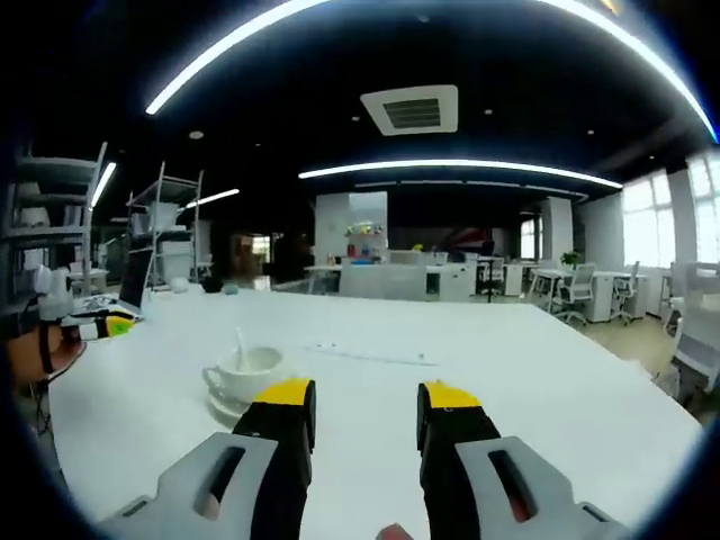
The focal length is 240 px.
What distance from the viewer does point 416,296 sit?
3.646 feet

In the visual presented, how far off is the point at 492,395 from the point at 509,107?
9.578 feet

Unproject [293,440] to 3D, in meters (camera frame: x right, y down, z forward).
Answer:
(-0.024, 0.056, 0.062)

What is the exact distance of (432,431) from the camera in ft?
0.23

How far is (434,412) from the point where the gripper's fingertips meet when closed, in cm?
5.0

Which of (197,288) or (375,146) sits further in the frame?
(375,146)

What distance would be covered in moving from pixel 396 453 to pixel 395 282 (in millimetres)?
979

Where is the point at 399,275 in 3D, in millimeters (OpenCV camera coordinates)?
(171, 15, 1167)

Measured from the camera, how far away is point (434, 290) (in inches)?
127.94

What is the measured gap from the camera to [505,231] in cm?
506.3

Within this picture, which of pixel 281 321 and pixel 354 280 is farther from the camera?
pixel 354 280

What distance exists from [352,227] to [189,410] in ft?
13.39

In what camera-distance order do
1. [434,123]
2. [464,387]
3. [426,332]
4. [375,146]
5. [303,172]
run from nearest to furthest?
[464,387] → [426,332] → [434,123] → [375,146] → [303,172]

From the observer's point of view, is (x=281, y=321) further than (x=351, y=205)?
No

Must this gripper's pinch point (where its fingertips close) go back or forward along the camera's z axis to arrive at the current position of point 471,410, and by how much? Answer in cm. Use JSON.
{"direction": "back", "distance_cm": 5.0}

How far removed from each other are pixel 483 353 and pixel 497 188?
18.615ft

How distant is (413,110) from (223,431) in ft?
8.78

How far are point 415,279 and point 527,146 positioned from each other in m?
3.21

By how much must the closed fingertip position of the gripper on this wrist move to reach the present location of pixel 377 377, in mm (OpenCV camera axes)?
(10, 129, 260)

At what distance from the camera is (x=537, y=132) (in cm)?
212.0

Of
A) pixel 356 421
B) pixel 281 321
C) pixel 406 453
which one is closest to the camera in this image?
pixel 406 453

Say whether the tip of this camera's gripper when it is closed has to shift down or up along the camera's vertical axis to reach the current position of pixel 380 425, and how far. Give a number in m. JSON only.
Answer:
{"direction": "down", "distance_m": 0.139}

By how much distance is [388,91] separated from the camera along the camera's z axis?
1.71 m

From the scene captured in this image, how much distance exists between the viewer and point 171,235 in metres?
1.95

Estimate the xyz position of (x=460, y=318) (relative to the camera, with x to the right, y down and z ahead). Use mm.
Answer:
(315, 155, 733)

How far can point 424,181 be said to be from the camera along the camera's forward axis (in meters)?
4.99

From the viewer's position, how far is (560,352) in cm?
38.1
